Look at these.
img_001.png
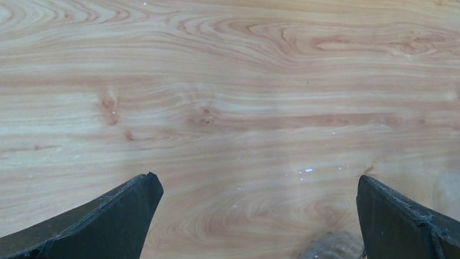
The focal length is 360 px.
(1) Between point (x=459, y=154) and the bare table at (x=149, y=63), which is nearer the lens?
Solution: For the bare table at (x=149, y=63) versus point (x=459, y=154), closer to the camera is the bare table at (x=149, y=63).
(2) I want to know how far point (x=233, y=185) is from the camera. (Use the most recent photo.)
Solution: Along the camera's viewing axis, point (x=233, y=185) is 35.3 centimetres out.
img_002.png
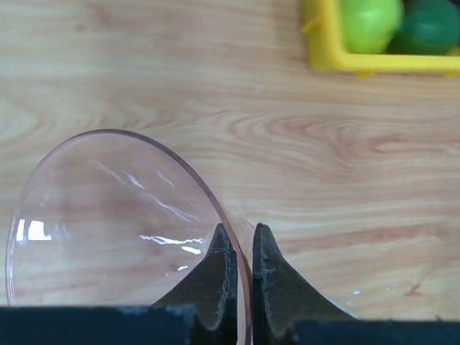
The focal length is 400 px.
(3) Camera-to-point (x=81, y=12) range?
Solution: Seen from the camera, point (x=81, y=12) lies at a depth of 31.8 centimetres.
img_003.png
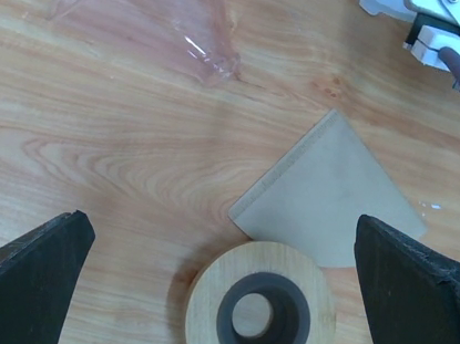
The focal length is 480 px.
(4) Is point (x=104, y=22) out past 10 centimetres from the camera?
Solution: Yes
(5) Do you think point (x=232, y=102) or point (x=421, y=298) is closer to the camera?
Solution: Between point (x=232, y=102) and point (x=421, y=298), the lens is nearest to point (x=421, y=298).
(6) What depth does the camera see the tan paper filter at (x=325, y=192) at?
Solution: In this image, the depth of the tan paper filter at (x=325, y=192) is roughly 34.5 centimetres.
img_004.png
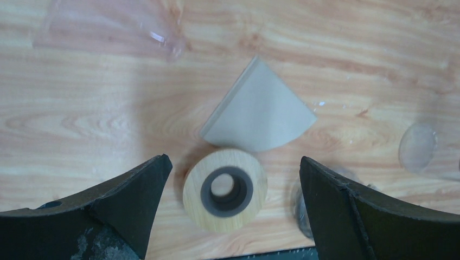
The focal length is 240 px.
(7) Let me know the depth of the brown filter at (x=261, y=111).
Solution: From where the picture was taken, the brown filter at (x=261, y=111) is about 28.9 centimetres away.
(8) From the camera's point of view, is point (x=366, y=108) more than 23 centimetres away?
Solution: Yes
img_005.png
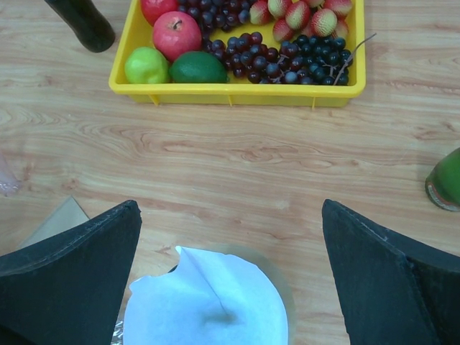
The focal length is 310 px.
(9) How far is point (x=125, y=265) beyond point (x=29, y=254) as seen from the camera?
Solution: Seen from the camera, point (x=125, y=265) lies further off than point (x=29, y=254) by about 4.6 centimetres.
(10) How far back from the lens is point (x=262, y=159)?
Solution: Seen from the camera, point (x=262, y=159) lies at a depth of 45.6 centimetres.
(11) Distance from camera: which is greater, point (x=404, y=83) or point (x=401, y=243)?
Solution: Between point (x=404, y=83) and point (x=401, y=243), the greater distance from the camera belongs to point (x=404, y=83).
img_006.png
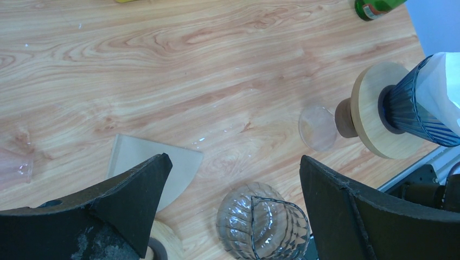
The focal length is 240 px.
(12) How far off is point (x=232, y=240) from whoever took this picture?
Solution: The depth of point (x=232, y=240) is 29.6 centimetres.
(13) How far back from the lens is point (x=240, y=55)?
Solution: The scene depth at point (x=240, y=55) is 38.2 centimetres.
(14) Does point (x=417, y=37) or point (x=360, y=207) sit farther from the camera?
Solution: Seen from the camera, of point (x=417, y=37) and point (x=360, y=207) the further one is point (x=417, y=37).
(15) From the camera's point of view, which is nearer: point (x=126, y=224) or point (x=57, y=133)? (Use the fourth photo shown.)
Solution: In the depth comparison of point (x=126, y=224) and point (x=57, y=133), the closer one is point (x=126, y=224).
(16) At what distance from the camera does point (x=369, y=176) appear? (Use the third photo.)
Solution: The range from the camera to point (x=369, y=176) is 35.7 centimetres.
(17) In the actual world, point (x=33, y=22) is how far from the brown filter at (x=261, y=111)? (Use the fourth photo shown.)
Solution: The brown filter at (x=261, y=111) lies at a distance from point (x=33, y=22) of about 24.0 centimetres.
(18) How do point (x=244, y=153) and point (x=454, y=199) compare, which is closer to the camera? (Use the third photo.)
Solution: Point (x=244, y=153) and point (x=454, y=199) differ in depth, and the closer of them is point (x=244, y=153).
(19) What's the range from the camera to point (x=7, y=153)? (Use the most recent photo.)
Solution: From the lens, point (x=7, y=153) is about 26.1 centimetres away.
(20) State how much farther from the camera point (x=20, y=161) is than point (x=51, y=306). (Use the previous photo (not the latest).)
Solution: Point (x=20, y=161) is farther from the camera than point (x=51, y=306) by 44.7 centimetres.
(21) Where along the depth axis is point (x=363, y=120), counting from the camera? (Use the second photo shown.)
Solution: In camera coordinates, point (x=363, y=120) has a depth of 40.3 centimetres.
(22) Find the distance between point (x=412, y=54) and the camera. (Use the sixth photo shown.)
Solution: Point (x=412, y=54) appears at a camera distance of 53.9 centimetres.
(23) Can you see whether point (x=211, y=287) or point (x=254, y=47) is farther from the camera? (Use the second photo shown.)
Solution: Of point (x=211, y=287) and point (x=254, y=47), the one sitting further away is point (x=254, y=47).
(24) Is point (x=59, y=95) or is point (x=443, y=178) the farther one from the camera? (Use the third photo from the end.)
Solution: Checking point (x=59, y=95) against point (x=443, y=178), the farther from the camera turns out to be point (x=443, y=178).
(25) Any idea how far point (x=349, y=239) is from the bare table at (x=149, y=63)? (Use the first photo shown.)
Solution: The Euclidean distance from point (x=349, y=239) to the bare table at (x=149, y=63) measures 27.5 centimetres.
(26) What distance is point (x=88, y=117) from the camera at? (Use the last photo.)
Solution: From the lens, point (x=88, y=117) is about 29.5 centimetres away.
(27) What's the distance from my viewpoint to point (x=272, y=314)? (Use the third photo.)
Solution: The camera is separated from point (x=272, y=314) by 32.2 centimetres.
